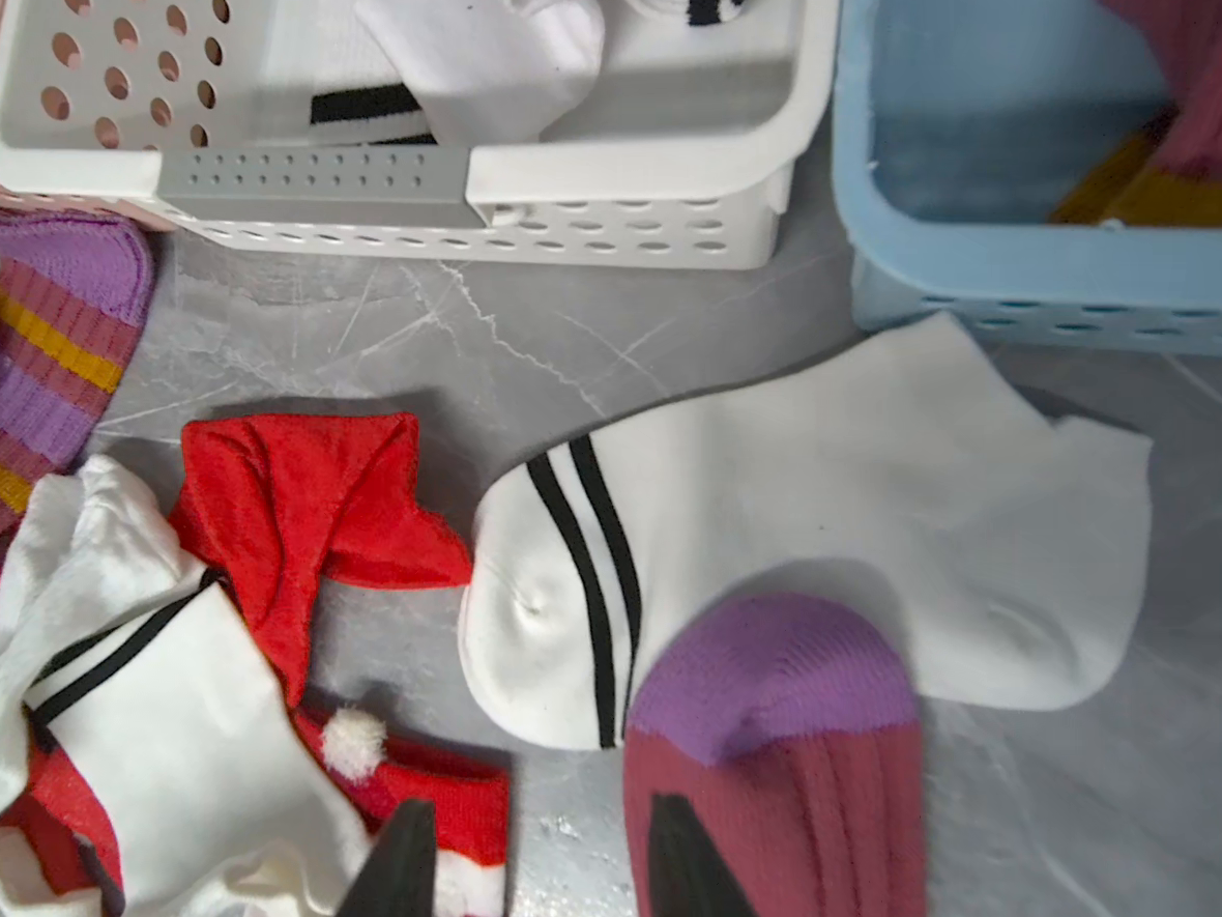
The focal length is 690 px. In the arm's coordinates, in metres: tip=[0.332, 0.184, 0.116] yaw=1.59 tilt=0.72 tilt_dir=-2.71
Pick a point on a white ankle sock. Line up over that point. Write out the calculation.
White ankle sock: pixel (839, 524)
Spot straight below the gripper: (637, 719)
Offset right in the picture ≈ 0.051 m
Offset up in the picture ≈ 0.046 m
Picture right, in the arm's axes = (cos(yaw), sin(yaw)) = (cos(1.59), sin(1.59)) = (-0.019, 1.000)
Picture up, in the arm's axes = (-sin(yaw), cos(yaw)) = (-1.000, -0.019)
Move = offset right · picture right + offset up · picture up = 0.051 · (-0.019, 1.000) + 0.046 · (-1.000, -0.019) = (-0.047, 0.050) m
Goal = tip + move = (0.332, 0.184) + (-0.047, 0.050) = (0.285, 0.234) m
Distance to move = √((-0.047)² + 0.050²) = 0.069 m
Lined up to begin with (within 0.02 m)? 0.069 ≥ 0.02, so no
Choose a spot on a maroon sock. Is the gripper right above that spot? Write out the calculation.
Maroon sock: pixel (777, 685)
Spot straight below the gripper: (637, 719)
Offset right in the picture ≈ 0.033 m
Offset up in the picture ≈ 0.009 m
Picture right, in the arm's axes = (cos(yaw), sin(yaw)) = (cos(1.59), sin(1.59)) = (-0.019, 1.000)
Picture up, in the arm's axes = (-sin(yaw), cos(yaw)) = (-1.000, -0.019)
Move = offset right · picture right + offset up · picture up = 0.033 · (-0.019, 1.000) + 0.009 · (-1.000, -0.019) = (-0.010, 0.033) m
Goal = tip + move = (0.332, 0.184) + (-0.010, 0.033) = (0.322, 0.217) m
Distance to move = √((-0.010)² + 0.033²) = 0.034 m
Lined up (within 0.02 m)? 0.034 ≥ 0.02, so no
